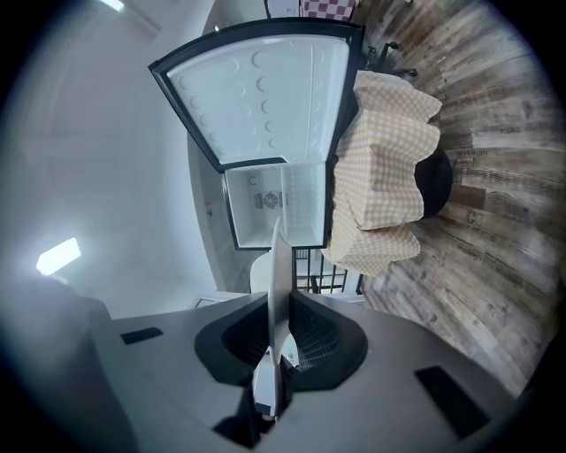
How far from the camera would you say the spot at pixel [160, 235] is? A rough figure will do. About 1.81 metres.
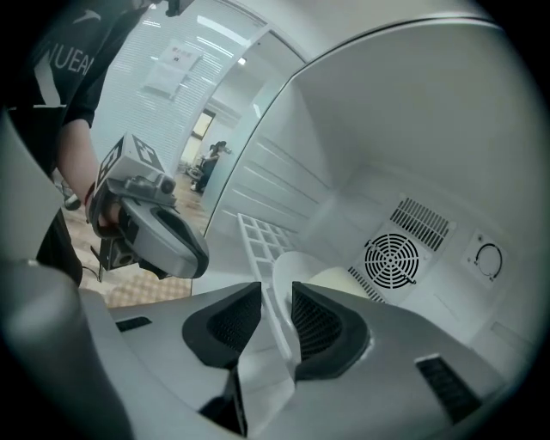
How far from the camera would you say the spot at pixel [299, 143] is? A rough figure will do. About 0.19 metres.
